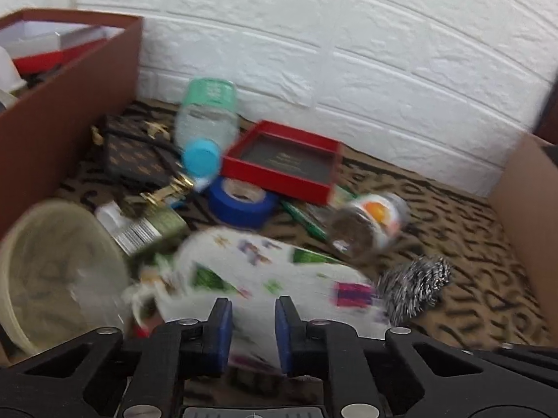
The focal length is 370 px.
Q1. Relative position in the image: is the blue cap located at (201, 159) right or left of the orange-labelled bottle?
A1. left

Q2. Tell me whether the orange-labelled bottle is left or right of the red tray located at (286, 159) in the image.
A2. right

Q3. Going by the photo, to move the orange-labelled bottle to where the blue tape roll is, would you go right or left?
A3. left

Q4. Determine whether the orange-labelled bottle is down or up from the red tray located at (286, 159) in the image.
A4. down

Q5. Looking at the frame, which way is the blue cap located at (201, 159) from the orange-labelled bottle, up or down?
A5. up

